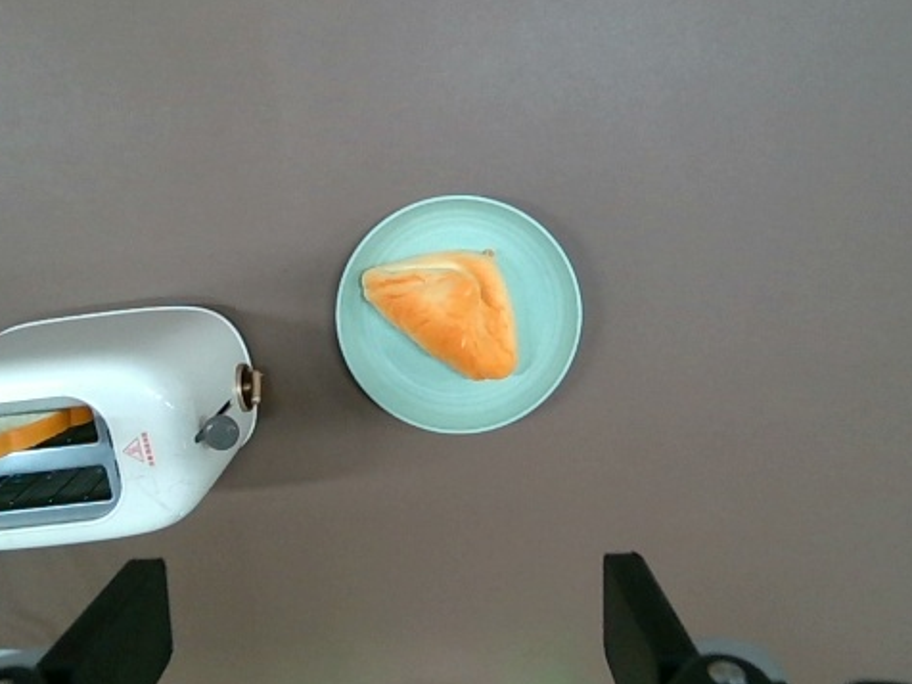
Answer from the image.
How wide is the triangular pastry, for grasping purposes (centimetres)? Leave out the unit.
9.4
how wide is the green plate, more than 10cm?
yep
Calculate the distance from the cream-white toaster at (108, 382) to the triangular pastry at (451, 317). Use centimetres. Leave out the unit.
24.9
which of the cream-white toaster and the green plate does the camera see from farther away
green plate
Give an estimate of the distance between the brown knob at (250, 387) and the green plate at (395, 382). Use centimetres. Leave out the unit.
12.1
